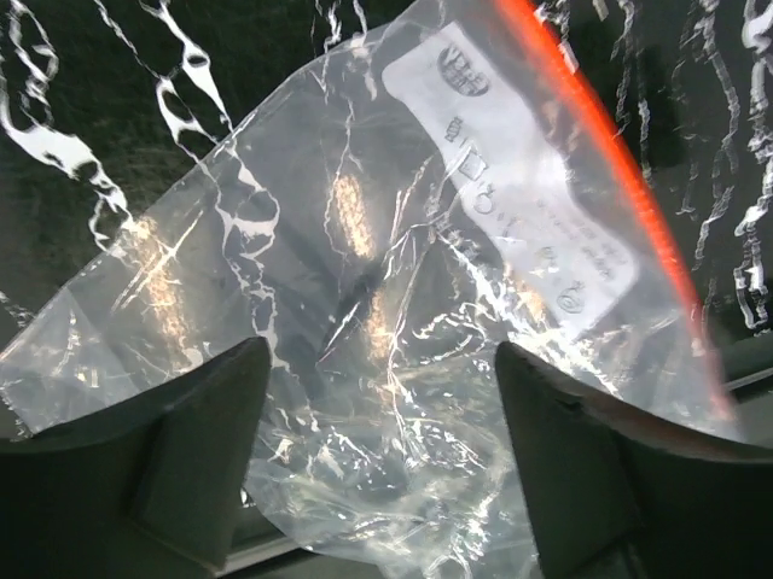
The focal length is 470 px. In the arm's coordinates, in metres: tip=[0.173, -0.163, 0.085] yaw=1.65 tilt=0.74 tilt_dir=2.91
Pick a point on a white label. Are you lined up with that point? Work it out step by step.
White label: at (509, 174)
Going straight down, the gripper lands at: (340, 307)
Error right in the picture ≈ 0.082 m
Error up in the picture ≈ 0.064 m
Picture right, in the arm's axes = (cos(yaw), sin(yaw)) = (cos(1.65), sin(1.65)) = (-0.079, 0.997)
Picture up, in the arm's axes = (-sin(yaw), cos(yaw)) = (-0.997, -0.079)
Move = error right × picture right + error up × picture up = 0.082 × (-0.079, 0.997) + 0.064 × (-0.997, -0.079) = (-0.070, 0.077) m
Goal = tip + move = (0.173, -0.163) + (-0.070, 0.077) = (0.103, -0.086) m
Distance to move = √((-0.070)² + 0.077²) = 0.104 m
Lined up (within 0.02 m)? 0.104 ≥ 0.02, so no
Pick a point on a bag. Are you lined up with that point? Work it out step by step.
Bag: at (430, 199)
Going straight down, the gripper lands at: (340, 307)
Error right in the picture ≈ 0.043 m
Error up in the picture ≈ 0.051 m
Picture right, in the arm's axes = (cos(yaw), sin(yaw)) = (cos(1.65), sin(1.65)) = (-0.079, 0.997)
Picture up, in the arm's axes = (-sin(yaw), cos(yaw)) = (-0.997, -0.079)
Move = error right × picture right + error up × picture up = 0.043 × (-0.079, 0.997) + 0.051 × (-0.997, -0.079) = (-0.054, 0.039) m
Goal = tip + move = (0.173, -0.163) + (-0.054, 0.039) = (0.119, -0.124) m
Distance to move = √((-0.054)² + 0.039²) = 0.067 m
Lined up (within 0.02 m)? 0.067 ≥ 0.02, so no
